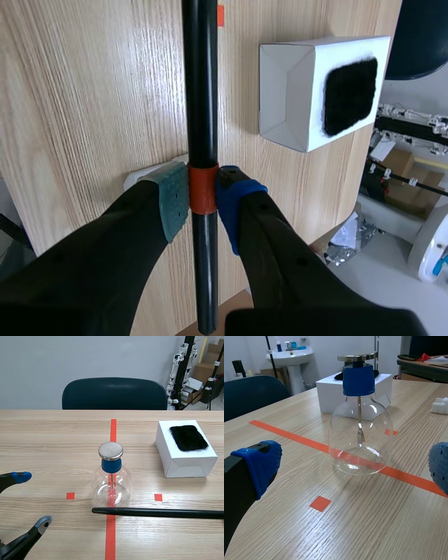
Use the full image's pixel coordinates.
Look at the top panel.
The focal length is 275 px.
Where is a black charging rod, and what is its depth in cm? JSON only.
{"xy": [201, 84], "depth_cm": 10.1}
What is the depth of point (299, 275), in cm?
6.1
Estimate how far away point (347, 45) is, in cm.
28.6
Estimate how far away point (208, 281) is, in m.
0.133
